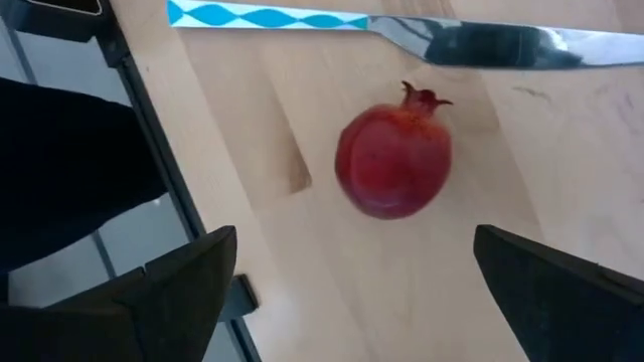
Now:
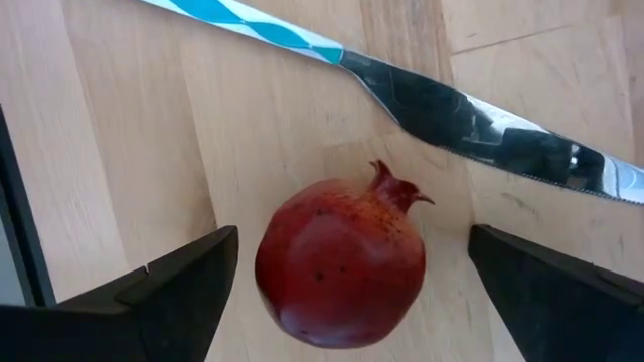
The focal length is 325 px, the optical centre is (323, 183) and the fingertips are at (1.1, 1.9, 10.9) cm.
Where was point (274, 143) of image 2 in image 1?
[334, 97]
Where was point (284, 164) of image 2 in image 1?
[344, 109]
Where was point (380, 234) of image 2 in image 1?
[415, 125]
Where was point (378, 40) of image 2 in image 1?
[392, 3]
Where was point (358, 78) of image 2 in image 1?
[382, 33]
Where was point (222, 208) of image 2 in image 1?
[308, 153]
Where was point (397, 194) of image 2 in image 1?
[422, 101]
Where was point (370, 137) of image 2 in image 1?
[402, 74]
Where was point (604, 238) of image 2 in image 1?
[612, 101]
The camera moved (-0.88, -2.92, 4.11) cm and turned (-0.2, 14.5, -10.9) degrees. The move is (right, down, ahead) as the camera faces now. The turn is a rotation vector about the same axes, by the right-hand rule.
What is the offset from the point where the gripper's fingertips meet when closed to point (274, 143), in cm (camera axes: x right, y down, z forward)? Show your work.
In image 1: (334, 97)
Lens distortion: small
Without the rotation = (334, 97) rotated by (0.2, -14.5, 10.9) degrees = (268, 90)
Parallax in y = 90 - 143 = -53 px
Pixels from centre = 90 - 183 = -93 px
Depth = (focal length * move down - pixels from centre * move ahead) / parallax = (325 * (-2.92) - (-93) * 4.11) / (-53) = (-949 - (-382.23)) / (-53) = -566.77 / (-53) = 10.7 cm
Right of the camera = (x - centre x) * depth / focal length = (274 - 323) * 10.7 / 325 = -1.6 cm
Down from the camera = (y - centre y) * depth / focal length = (143 - 183) * 10.7 / 325 = -1.3 cm
From the fingertips = (right, down, depth) - fingertips = (-1.6, -1.3, 10.7) - (1.1, 1.9, 10.9) = (-2.7, -3.2, -0.2) cm
Between the fingers? no
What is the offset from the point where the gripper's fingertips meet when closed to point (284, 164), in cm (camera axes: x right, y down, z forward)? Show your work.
In image 1: (344, 109)
Lens distortion: small
Without the rotation = (344, 109) rotated by (0.2, -14.5, 10.9) degrees = (276, 105)
Parallax in y = 105 - 164 = -59 px
Pixels from centre = 105 - 183 = -78 px
Depth = (focal length * move down - pixels from centre * move ahead) / parallax = (325 * (-2.92) - (-78) * 4.11) / (-59) = (-949 - (-320.58)) / (-59) = -628.42 / (-59) = 10.7 cm
Right of the camera = (x - centre x) * depth / focal length = (284 - 323) * 10.7 / 325 = -1.3 cm
Down from the camera = (y - centre y) * depth / focal length = (164 - 183) * 10.7 / 325 = -0.6 cm
From the fingertips = (right, down, depth) - fingertips = (-1.3, -0.6, 10.7) - (1.1, 1.9, 10.9) = (-2.4, -2.5, -0.2) cm
Between the fingers? no
